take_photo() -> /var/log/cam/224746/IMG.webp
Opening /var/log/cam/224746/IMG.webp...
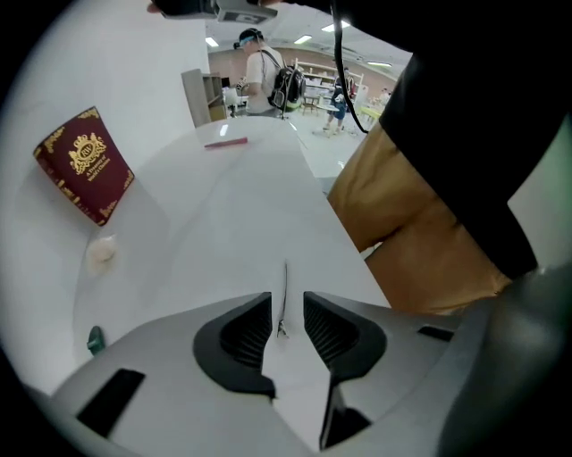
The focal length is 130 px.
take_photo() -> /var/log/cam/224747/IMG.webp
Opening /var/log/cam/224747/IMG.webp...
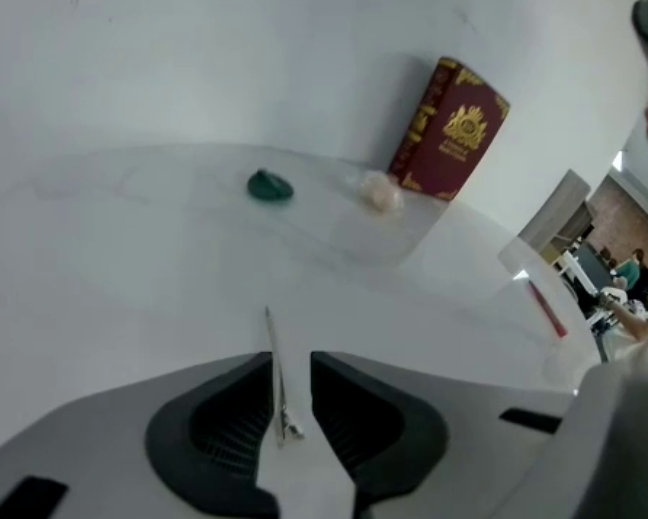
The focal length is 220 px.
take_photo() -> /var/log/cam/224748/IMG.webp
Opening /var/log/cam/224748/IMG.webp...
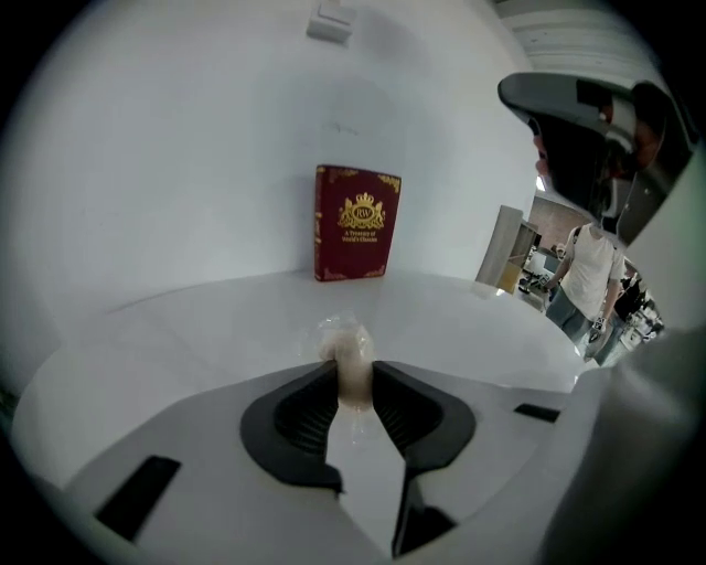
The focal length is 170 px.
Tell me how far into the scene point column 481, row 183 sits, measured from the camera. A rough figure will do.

Around 21 inches.

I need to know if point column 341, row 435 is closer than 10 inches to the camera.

Yes.

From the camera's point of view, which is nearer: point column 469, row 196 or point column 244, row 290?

Point column 244, row 290.

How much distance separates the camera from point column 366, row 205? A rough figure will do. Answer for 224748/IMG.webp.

Around 12 inches.

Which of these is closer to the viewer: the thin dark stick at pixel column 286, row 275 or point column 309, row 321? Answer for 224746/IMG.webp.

Point column 309, row 321.

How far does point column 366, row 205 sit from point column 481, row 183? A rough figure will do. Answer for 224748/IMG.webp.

Around 24 inches.

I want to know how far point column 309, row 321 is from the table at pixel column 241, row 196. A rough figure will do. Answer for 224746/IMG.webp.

Around 8 inches.

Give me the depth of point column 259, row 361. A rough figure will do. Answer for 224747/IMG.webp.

Around 4 inches.

